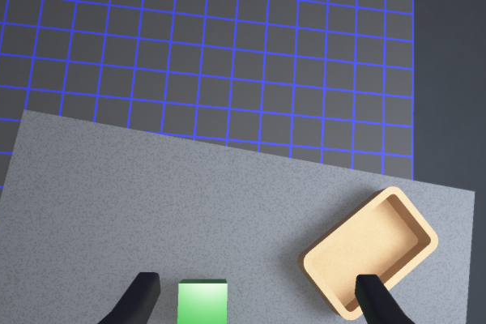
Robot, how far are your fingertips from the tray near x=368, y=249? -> About 206 mm.
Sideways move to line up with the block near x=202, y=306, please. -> 42 mm left.
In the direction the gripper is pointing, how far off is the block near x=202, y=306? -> About 101 mm.
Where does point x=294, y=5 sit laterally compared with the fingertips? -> 35 mm right.
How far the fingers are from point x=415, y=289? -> About 238 mm.
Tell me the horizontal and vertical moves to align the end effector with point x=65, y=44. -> 176 mm left and 109 mm up.
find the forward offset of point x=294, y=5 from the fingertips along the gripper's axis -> About 269 mm.
